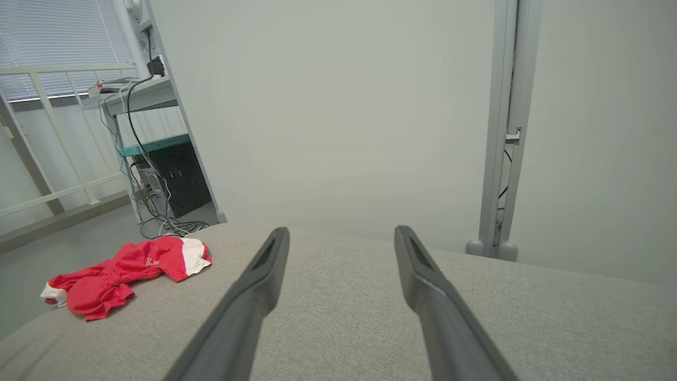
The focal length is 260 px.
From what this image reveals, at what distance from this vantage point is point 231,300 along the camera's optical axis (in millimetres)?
70

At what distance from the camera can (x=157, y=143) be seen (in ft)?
5.05

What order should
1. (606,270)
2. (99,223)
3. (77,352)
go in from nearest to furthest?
(77,352) < (606,270) < (99,223)

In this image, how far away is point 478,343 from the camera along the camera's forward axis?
63 mm

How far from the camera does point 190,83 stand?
86.2 centimetres

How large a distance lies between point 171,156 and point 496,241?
1.81 meters

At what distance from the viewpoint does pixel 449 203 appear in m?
0.62

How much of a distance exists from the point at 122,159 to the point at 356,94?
5.071 feet

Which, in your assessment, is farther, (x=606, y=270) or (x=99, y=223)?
(x=99, y=223)

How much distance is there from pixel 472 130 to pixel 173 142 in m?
1.75

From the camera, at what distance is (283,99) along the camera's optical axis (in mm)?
721

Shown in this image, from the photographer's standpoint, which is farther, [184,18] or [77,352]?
[184,18]

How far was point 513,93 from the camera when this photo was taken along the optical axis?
48.8 centimetres

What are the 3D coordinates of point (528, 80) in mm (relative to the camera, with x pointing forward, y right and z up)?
(467, 350, 243)

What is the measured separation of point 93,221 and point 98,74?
3.950 feet

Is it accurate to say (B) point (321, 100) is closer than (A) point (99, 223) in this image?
Yes

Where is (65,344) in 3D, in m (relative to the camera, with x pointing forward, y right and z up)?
(0.315, -0.348, -0.169)

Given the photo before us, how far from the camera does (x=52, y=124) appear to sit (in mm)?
1761

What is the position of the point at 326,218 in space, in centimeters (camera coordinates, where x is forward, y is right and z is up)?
(82.8, -3.9, -2.1)

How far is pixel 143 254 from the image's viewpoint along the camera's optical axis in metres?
0.45

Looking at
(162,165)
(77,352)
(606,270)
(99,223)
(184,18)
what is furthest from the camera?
(99,223)

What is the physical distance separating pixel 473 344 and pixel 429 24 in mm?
606

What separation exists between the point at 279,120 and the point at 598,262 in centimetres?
83.7
